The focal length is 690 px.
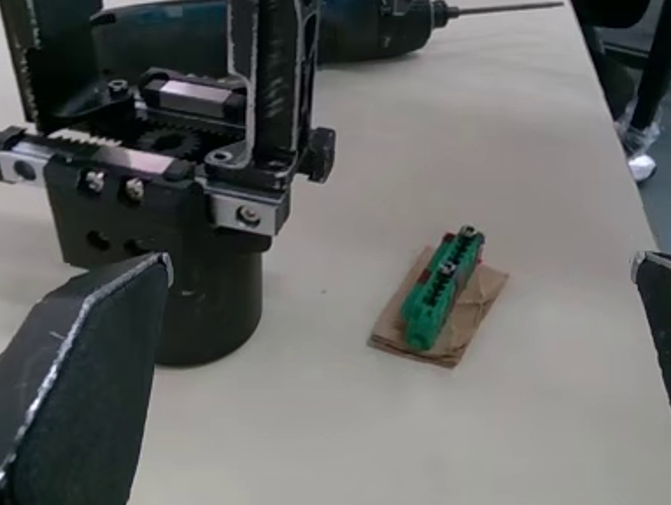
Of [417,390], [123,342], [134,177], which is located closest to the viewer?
[123,342]

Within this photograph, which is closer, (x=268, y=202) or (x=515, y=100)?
(x=268, y=202)

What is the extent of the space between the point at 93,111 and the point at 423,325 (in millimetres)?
106

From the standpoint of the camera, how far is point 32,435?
6.2 centimetres

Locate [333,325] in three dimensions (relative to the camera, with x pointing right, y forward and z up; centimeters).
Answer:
(0.0, 21.5, -2.2)

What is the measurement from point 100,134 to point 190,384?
2.81 inches

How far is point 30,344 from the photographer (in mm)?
71

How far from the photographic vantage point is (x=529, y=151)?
0.303 metres

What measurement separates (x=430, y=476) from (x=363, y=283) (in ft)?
0.241

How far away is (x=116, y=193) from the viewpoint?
0.155 meters

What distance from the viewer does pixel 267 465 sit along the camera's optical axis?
17.5 cm

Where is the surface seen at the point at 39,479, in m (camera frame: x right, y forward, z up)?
(-0.027, 0.063, -0.020)

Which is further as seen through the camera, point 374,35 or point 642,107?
point 642,107

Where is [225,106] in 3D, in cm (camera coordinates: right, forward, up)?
(-2.9, 18.5, 3.9)

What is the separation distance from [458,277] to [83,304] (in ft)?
0.494

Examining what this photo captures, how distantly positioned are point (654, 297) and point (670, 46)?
95.4 centimetres

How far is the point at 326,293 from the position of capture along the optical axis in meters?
0.226

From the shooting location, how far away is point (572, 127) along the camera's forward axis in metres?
0.324

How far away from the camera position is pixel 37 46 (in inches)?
6.11

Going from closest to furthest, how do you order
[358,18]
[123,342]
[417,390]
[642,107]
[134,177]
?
[123,342], [134,177], [417,390], [358,18], [642,107]

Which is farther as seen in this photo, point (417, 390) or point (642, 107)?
point (642, 107)

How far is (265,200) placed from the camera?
0.160 m

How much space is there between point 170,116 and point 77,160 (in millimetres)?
35
